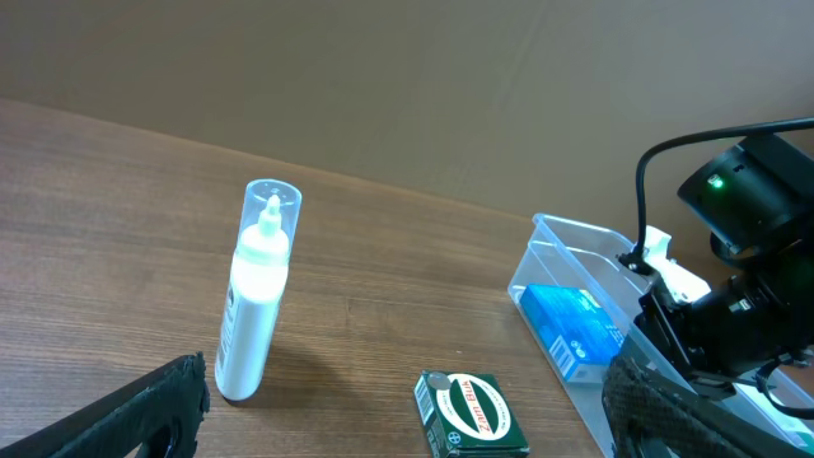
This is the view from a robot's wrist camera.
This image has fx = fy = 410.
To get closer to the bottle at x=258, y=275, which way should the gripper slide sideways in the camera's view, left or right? Left
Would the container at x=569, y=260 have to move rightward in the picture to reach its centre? No
